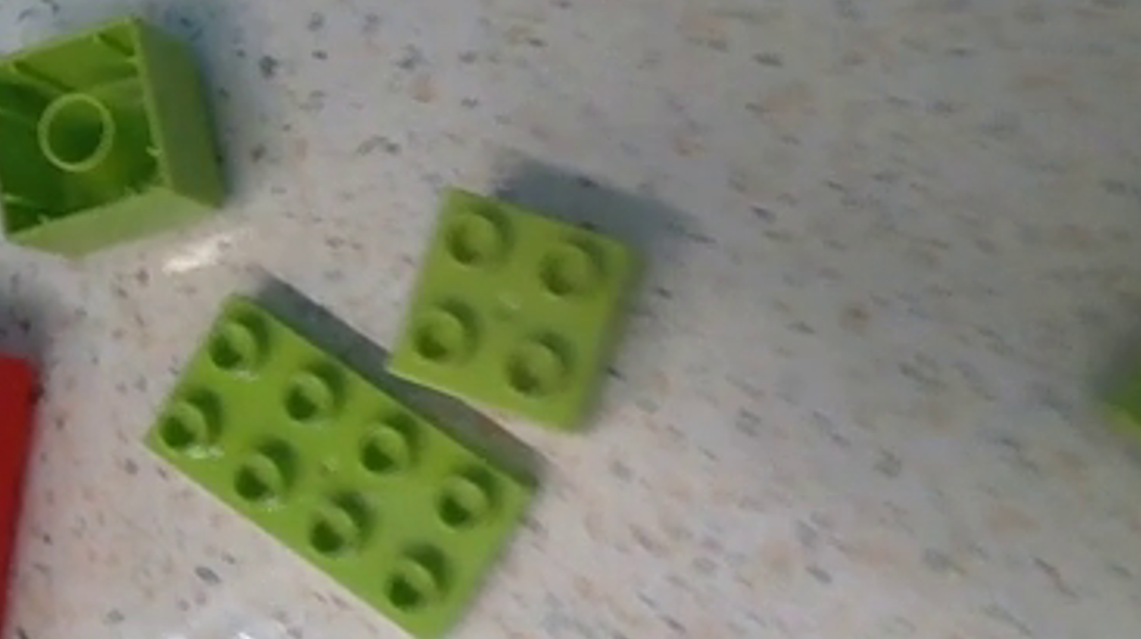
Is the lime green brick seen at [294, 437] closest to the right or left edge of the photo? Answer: left
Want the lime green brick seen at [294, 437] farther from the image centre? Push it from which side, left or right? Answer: right
